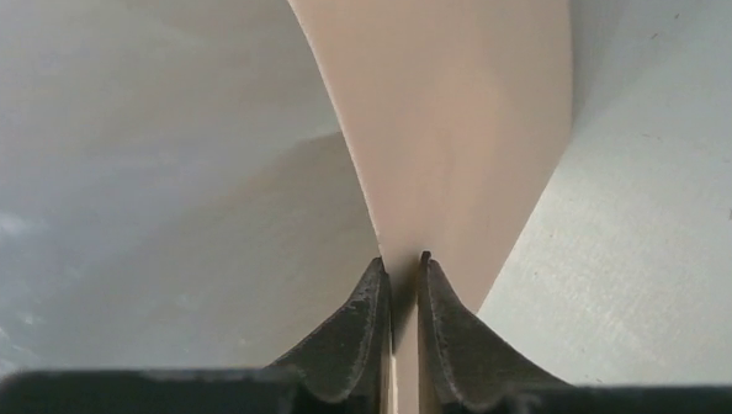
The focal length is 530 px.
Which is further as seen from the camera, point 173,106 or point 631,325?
point 173,106

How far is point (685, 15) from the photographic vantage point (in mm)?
301

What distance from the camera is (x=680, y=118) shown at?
314 millimetres

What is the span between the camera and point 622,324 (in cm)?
36.2

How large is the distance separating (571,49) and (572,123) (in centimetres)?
4.9

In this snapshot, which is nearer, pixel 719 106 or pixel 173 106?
pixel 719 106

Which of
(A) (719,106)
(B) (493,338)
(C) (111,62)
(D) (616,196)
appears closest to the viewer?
(B) (493,338)

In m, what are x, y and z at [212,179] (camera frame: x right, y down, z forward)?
(-0.114, -0.021, 0.409)

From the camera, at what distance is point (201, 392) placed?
0.109ft

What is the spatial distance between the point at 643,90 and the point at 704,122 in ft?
0.134

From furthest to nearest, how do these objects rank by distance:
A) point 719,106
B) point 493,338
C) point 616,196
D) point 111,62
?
point 111,62 > point 616,196 > point 719,106 > point 493,338

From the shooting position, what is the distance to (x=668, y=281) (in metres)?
0.338

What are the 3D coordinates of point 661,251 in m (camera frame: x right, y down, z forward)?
(0.196, 0.030, 0.337)

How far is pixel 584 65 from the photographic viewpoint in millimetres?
342

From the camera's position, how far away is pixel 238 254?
1.308 feet

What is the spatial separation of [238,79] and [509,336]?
0.291m

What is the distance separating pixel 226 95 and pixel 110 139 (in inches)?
3.54

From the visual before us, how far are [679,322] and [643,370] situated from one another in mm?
46

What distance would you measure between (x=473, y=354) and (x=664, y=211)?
30.9cm

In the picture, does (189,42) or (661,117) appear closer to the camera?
(661,117)

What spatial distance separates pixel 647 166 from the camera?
0.331 m

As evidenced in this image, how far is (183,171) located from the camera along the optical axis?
0.409 m

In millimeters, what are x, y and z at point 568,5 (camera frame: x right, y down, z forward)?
(134, -133, 339)
